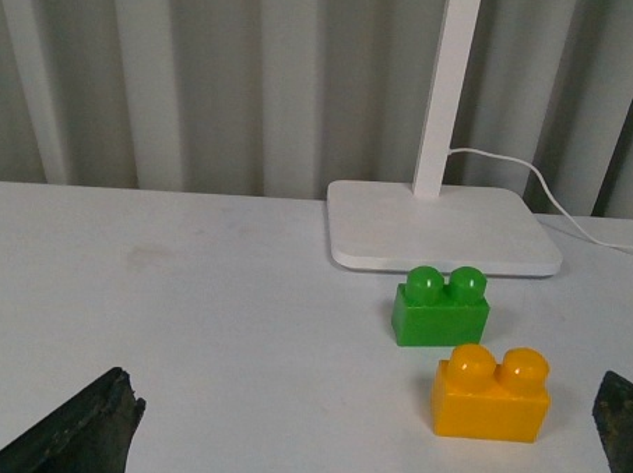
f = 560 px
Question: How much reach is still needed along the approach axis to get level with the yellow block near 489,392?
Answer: 0.175 meters

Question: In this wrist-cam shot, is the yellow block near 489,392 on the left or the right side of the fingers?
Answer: right

